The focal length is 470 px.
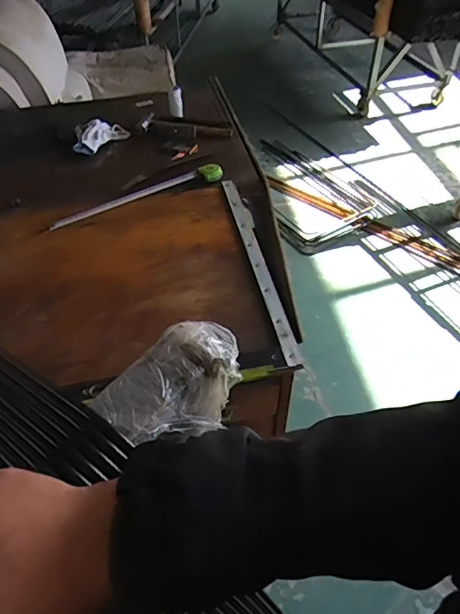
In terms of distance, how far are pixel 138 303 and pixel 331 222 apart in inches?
66.87

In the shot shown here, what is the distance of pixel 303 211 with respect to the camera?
2565 millimetres

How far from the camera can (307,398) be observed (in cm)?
170.8

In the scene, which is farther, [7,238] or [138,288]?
[7,238]

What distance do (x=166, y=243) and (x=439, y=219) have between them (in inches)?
72.47

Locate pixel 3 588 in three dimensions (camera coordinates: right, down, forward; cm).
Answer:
(-12.3, 15.2, 25.3)

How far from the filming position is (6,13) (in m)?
1.96

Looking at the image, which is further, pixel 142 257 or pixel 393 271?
pixel 393 271

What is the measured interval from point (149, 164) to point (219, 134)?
0.28m

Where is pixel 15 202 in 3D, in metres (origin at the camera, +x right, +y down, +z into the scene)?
(-0.582, -0.285, 1.271)

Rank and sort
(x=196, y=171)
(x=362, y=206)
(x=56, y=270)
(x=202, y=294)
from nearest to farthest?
(x=202, y=294)
(x=56, y=270)
(x=196, y=171)
(x=362, y=206)

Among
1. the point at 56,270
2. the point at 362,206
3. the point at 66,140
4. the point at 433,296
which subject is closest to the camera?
the point at 56,270

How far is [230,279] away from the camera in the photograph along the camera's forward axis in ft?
3.40

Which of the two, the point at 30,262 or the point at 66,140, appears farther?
the point at 66,140

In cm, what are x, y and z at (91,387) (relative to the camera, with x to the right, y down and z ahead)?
(-25.8, 14.9, 87.0)

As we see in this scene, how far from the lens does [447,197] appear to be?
2.53 meters

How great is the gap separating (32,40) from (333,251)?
1623 mm

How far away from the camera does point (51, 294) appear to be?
41.74 inches

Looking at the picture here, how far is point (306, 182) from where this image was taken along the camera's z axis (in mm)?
2639

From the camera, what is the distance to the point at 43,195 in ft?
4.20

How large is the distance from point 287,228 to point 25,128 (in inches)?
49.80

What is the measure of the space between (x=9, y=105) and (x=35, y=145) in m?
0.54

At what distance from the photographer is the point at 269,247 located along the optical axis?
149.4cm
